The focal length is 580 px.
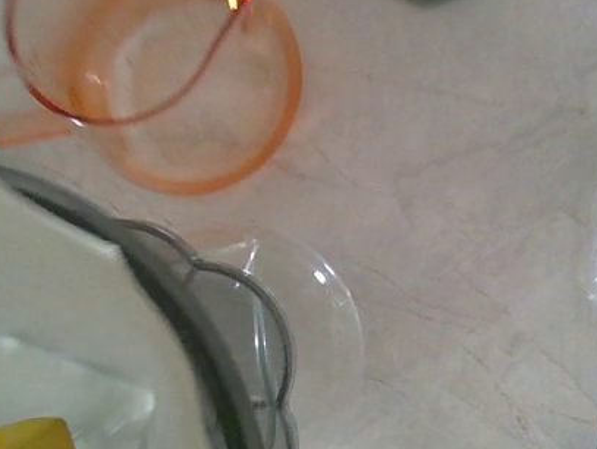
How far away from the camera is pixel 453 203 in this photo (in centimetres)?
25.5

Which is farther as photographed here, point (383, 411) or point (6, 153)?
point (6, 153)

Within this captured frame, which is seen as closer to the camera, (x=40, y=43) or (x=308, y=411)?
(x=40, y=43)

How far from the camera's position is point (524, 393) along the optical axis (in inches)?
9.66

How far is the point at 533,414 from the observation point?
0.801ft

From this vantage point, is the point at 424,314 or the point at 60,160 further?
the point at 60,160

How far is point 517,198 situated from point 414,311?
0.068 metres

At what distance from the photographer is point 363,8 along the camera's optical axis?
26.7 cm

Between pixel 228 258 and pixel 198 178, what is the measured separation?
40mm

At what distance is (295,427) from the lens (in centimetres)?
25.9

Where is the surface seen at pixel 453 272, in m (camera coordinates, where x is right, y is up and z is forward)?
(0.069, -0.021, 0.253)

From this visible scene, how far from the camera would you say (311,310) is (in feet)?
0.858

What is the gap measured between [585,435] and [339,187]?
152mm

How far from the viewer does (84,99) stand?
10.90 inches

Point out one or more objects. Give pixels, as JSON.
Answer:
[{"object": "dripper", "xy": [210, 433]}]

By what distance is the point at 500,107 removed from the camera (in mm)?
255

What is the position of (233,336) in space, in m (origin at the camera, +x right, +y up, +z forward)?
(-0.029, -0.052, 0.267)

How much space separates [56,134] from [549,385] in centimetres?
25.6
